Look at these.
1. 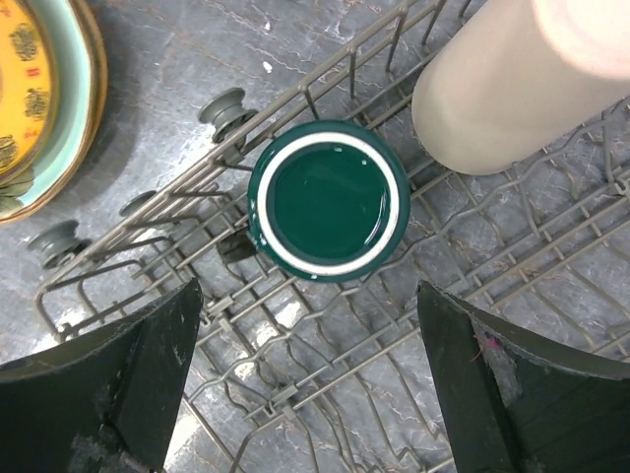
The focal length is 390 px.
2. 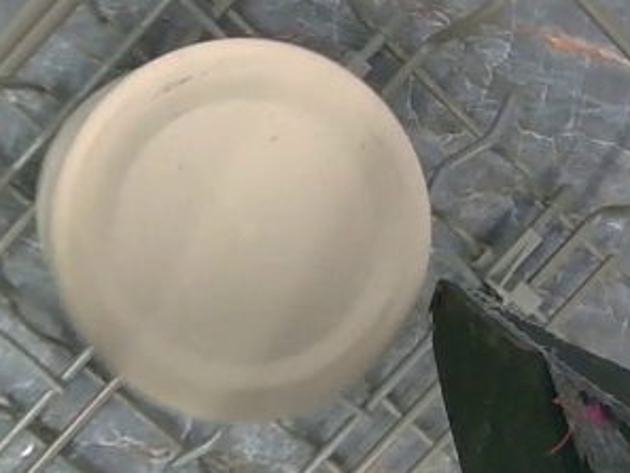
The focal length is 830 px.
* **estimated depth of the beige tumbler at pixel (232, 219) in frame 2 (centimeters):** 13.1
